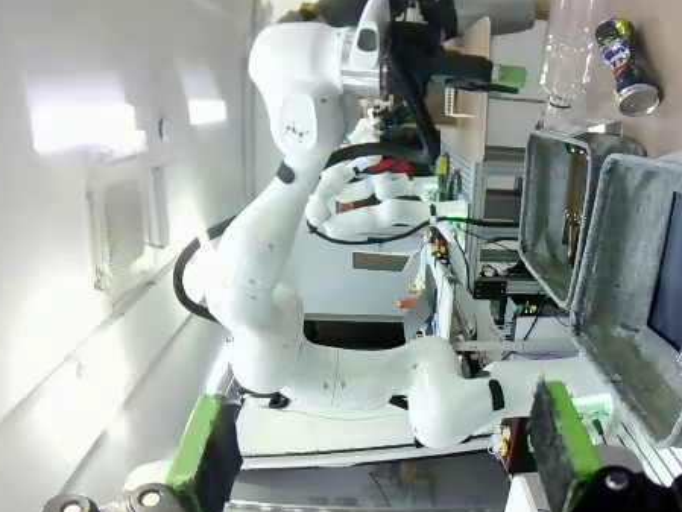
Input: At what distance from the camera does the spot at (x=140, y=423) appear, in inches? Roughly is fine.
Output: About 118 inches.
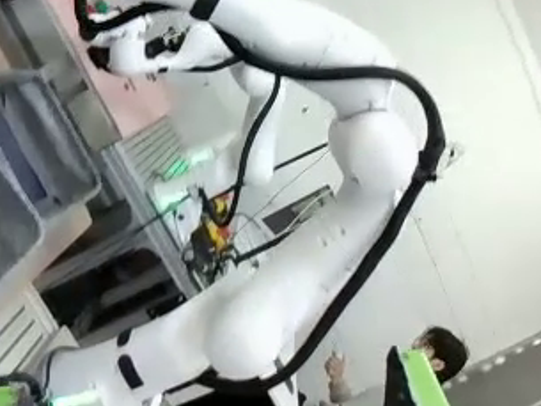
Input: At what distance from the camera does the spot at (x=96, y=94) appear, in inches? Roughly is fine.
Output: About 74 inches.
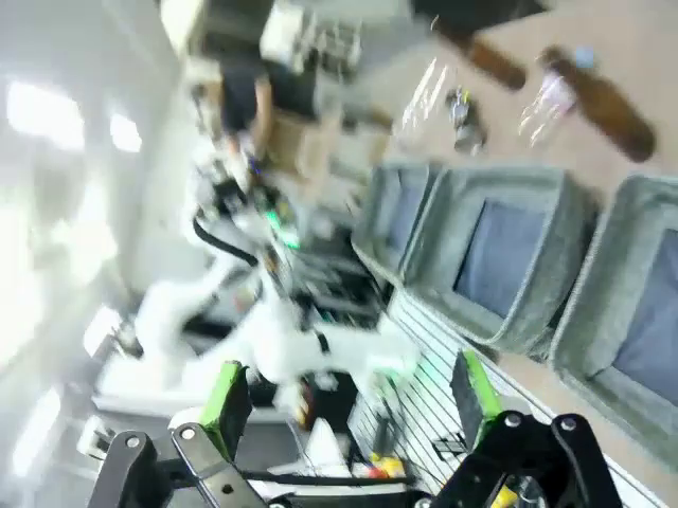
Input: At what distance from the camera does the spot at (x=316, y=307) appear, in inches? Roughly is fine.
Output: About 98 inches.
